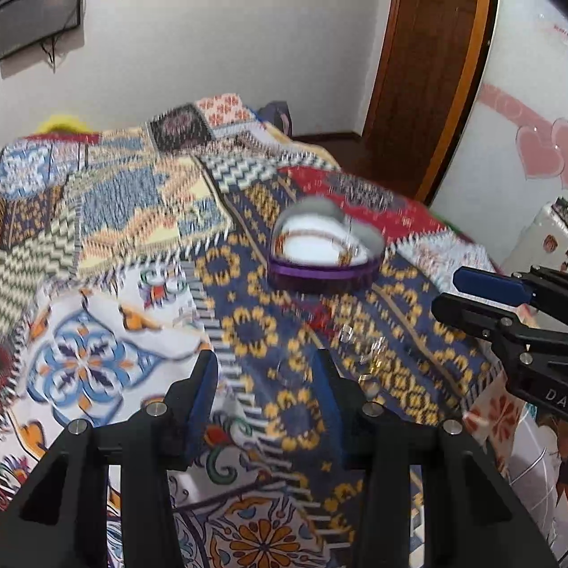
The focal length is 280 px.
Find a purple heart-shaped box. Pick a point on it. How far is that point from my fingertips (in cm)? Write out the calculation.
Where the fingertips would meet: pixel (265, 360), depth: about 13.1 cm
Purple heart-shaped box: pixel (313, 279), depth: about 20.6 cm
Ahead = object depth - fingertip depth = 20.6 - 13.1 = 7.5 cm
Right of the fingertips: about 3.6 cm
Down from the fingertips: about -4.2 cm
Total distance = sqrt(ahead^2 + right^2 + down^2) = sqrt(7.5^2 + 3.6^2 + (-4.2)^2) = 9.3 cm
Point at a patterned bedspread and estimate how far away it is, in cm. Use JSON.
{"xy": [120, 251], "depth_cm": 24.3}
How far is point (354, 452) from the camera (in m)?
0.063
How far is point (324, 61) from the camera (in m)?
1.297
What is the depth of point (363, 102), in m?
1.691
